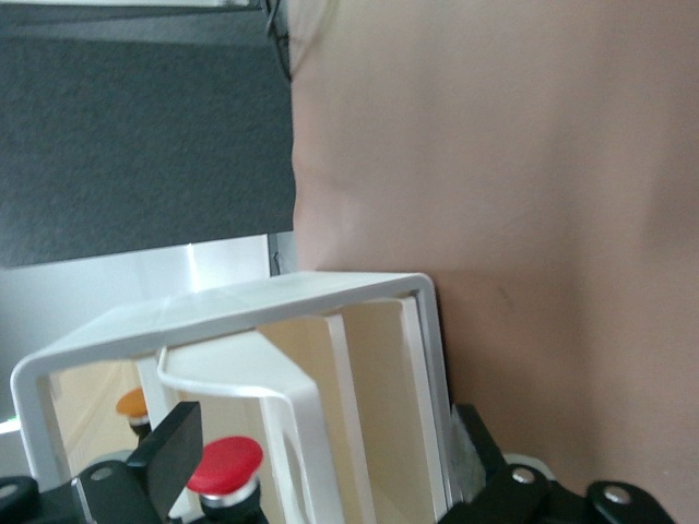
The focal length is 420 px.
I want the one farther from the camera, point (99, 489) or point (434, 272).
Point (434, 272).
I want the one farther from the camera, point (58, 449) or point (623, 317).
Point (58, 449).
I want the one farther from the camera, point (476, 459) or point (580, 438).
Point (580, 438).
What's the camera depth reading for point (507, 451) (millimetres)?
About 302 mm.
Please give distance of point (434, 272) from point (99, 489). Give it in millimetres.
About 292 mm.
Can you estimate how far point (476, 459) is from point (580, 438) (millimetres)?
About 161 mm.
